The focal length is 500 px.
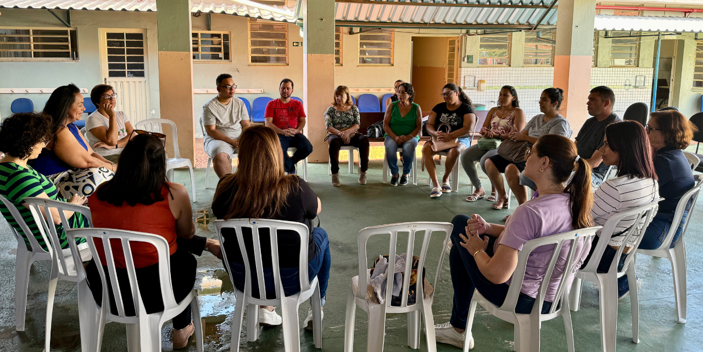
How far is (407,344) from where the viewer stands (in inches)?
96.3

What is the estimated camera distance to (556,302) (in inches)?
81.4

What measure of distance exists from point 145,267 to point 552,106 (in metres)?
3.63

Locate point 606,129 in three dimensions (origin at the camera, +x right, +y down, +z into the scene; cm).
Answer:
(126, -23, 250)

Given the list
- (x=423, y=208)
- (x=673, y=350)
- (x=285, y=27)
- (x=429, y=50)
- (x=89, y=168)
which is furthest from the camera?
(x=429, y=50)

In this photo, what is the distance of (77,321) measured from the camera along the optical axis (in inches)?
103

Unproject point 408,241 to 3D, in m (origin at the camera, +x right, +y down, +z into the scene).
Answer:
(0.22, 0.25, 1.90)

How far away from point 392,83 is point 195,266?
30.0 ft

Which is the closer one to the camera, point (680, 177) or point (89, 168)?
point (680, 177)

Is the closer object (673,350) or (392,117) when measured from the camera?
(673,350)

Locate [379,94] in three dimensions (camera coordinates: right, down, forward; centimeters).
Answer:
(62, -177, 1095)

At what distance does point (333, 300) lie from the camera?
9.63 ft

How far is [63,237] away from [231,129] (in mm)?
3054

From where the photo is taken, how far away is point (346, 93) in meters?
6.09

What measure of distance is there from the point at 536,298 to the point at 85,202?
2.50 m

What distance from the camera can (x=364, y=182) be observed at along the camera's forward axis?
5969mm

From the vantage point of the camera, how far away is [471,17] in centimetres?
926

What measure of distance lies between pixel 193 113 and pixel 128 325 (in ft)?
16.4

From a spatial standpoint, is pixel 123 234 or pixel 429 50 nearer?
pixel 123 234

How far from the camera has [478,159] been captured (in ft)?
17.2

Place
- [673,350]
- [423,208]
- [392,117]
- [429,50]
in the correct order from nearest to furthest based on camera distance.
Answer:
1. [673,350]
2. [423,208]
3. [392,117]
4. [429,50]

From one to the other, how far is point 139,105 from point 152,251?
8.81 meters

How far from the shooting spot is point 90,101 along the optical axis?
9.26 meters
